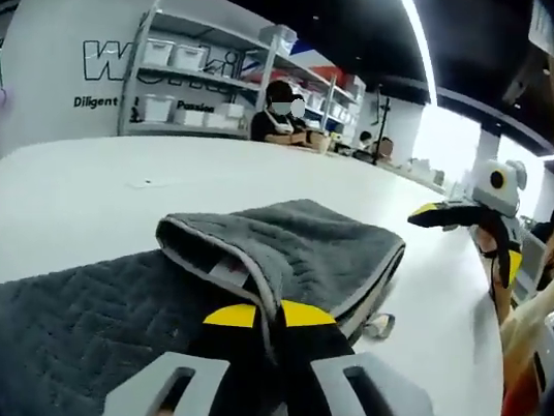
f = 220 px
Please report the distance between the lens and the spot at pixel column 162, row 42. Answer in centimetres. Return JSON.

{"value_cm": 131.8}

What's the length of the vector from the spot at pixel column 348, row 285 to the spot at pixel column 99, row 320? Answer in centimetres. Return JSON.

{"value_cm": 17.4}

please estimate depth for the spot at pixel column 348, row 285
Answer in centimetres. Return JSON.

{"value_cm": 15.2}

Work out which of the spot at pixel column 163, row 237 and the spot at pixel column 99, row 320 is closer to the camera. Return JSON.

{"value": "spot at pixel column 99, row 320"}

